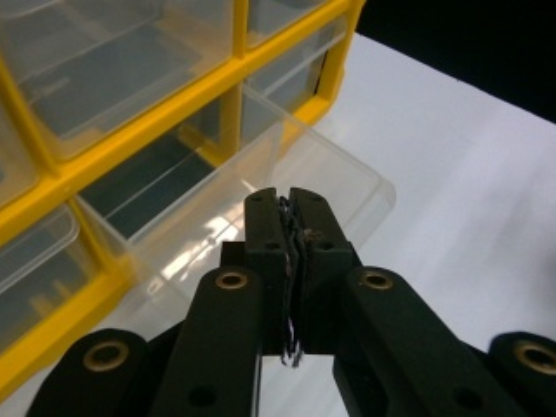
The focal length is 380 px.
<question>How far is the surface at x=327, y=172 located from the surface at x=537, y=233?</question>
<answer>21.7 centimetres.</answer>
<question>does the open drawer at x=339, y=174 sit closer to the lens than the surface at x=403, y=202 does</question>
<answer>Yes.</answer>
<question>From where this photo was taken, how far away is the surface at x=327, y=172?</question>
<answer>22.4 centimetres.</answer>
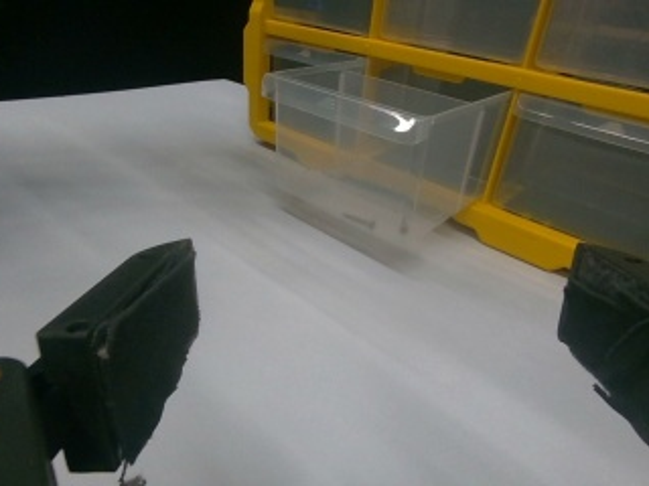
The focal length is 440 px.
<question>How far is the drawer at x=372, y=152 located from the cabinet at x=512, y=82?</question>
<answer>10.9 centimetres.</answer>
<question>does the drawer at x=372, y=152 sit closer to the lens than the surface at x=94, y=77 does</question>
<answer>Yes.</answer>
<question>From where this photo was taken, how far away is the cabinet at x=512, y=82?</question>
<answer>27.8 centimetres.</answer>
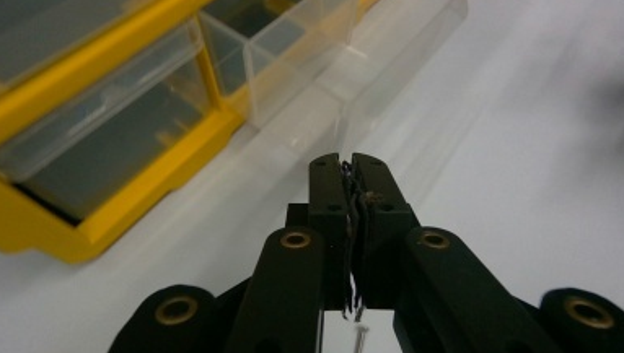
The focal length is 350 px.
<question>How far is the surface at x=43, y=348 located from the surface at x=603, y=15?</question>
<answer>55.8 centimetres.</answer>
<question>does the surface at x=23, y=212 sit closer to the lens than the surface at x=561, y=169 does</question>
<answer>Yes.</answer>
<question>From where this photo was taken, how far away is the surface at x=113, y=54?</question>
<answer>15.8 centimetres.</answer>
